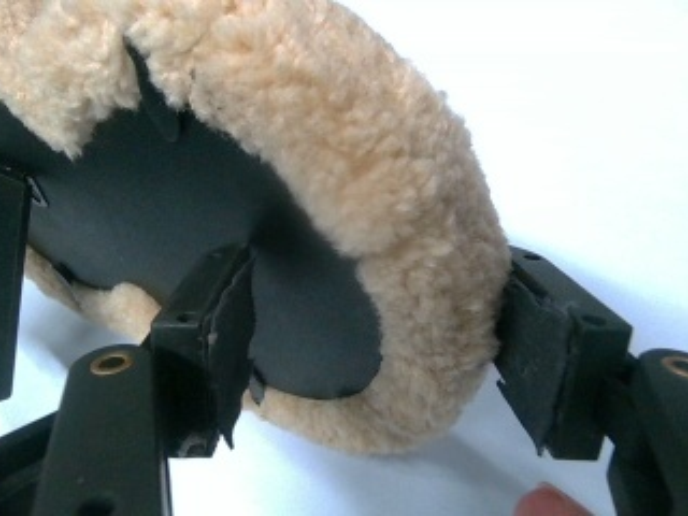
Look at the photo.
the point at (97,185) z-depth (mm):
122
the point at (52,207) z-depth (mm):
157
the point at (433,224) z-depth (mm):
76
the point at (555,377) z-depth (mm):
74
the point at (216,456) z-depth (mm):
155
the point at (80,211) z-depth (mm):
145
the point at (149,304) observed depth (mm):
172
